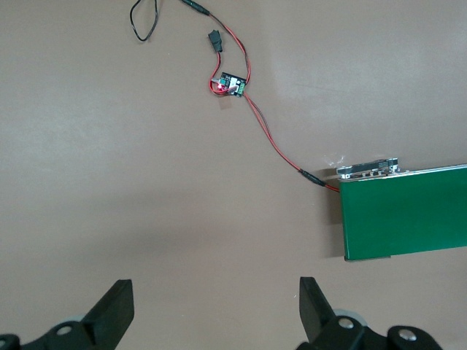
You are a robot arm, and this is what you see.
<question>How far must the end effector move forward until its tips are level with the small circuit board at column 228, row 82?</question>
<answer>Roughly 39.5cm.</answer>
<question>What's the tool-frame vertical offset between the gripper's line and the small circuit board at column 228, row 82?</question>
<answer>21.2cm up.</answer>
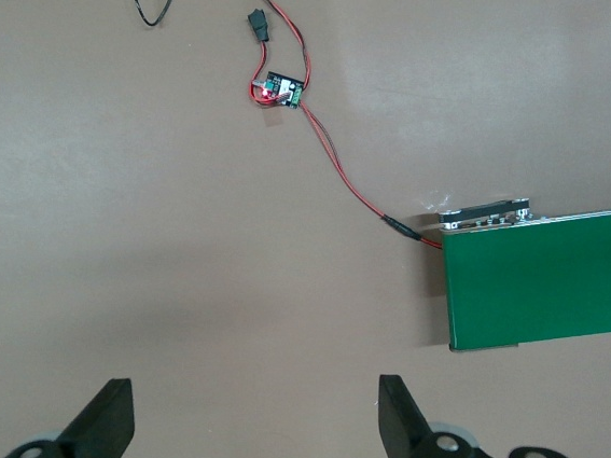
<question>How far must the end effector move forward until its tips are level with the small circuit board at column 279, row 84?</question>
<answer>Roughly 39.4cm.</answer>
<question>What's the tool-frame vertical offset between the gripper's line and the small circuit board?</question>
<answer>21.5cm up.</answer>
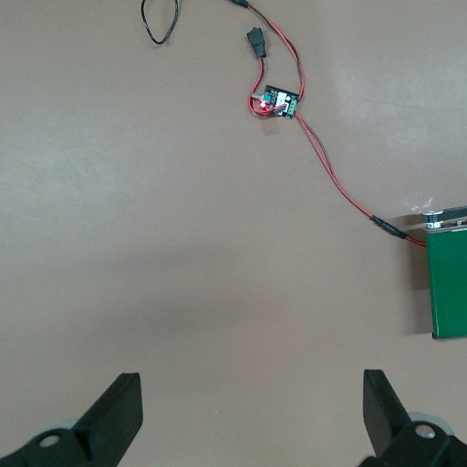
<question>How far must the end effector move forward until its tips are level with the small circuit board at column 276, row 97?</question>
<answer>Roughly 38.7cm.</answer>
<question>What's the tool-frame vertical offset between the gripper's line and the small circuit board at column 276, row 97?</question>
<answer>22.7cm up.</answer>
